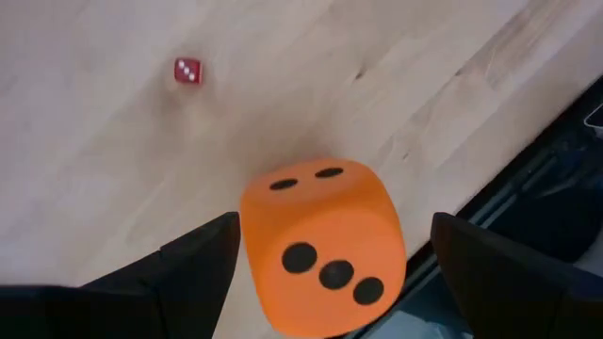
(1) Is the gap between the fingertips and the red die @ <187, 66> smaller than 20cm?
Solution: yes
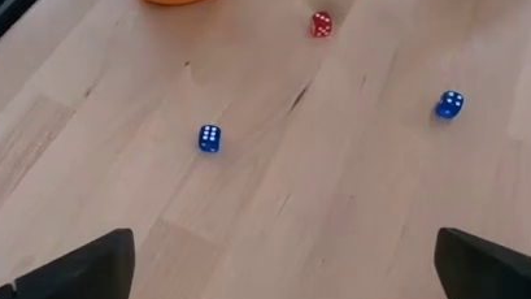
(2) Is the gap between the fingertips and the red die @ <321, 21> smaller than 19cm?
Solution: no
